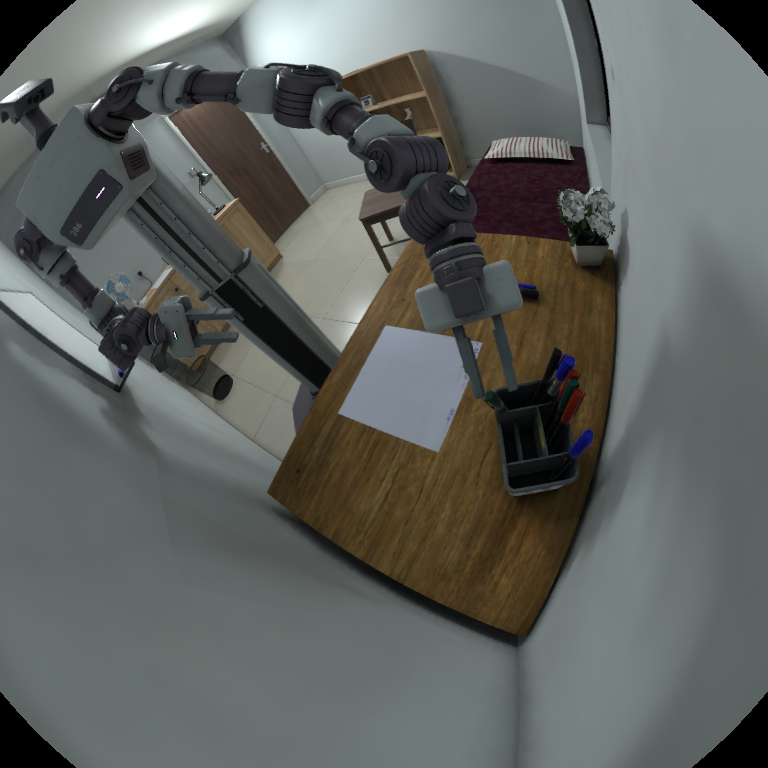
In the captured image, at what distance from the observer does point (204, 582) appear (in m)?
0.180

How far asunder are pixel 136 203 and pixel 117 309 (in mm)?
277

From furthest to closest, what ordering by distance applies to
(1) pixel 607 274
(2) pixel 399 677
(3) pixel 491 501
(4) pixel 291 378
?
1. (4) pixel 291 378
2. (1) pixel 607 274
3. (3) pixel 491 501
4. (2) pixel 399 677

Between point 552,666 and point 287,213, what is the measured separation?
3883 mm

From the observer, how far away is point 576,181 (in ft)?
3.951

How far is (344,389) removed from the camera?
1.901 feet

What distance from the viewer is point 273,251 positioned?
2.595 meters

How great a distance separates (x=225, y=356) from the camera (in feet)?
7.412

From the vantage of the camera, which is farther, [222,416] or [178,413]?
[222,416]

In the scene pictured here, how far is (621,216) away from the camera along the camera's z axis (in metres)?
0.384

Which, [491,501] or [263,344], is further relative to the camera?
[263,344]

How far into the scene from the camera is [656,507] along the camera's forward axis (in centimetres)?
12.5

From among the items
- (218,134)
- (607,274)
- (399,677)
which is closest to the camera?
(399,677)

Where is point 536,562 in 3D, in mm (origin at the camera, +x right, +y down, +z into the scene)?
(206, 241, 312)

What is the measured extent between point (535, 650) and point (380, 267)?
2090 millimetres

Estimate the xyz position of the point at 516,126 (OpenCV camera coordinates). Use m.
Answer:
(1.139, -2.213, 1.681)

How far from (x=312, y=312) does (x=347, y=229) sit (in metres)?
1.029

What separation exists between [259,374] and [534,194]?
208.4 centimetres

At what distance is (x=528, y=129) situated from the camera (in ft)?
5.419

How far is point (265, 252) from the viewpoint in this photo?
252.7 cm

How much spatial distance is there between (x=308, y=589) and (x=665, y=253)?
0.520m

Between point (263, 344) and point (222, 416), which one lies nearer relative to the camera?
point (263, 344)

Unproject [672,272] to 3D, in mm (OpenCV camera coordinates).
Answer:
(257, -99, 160)
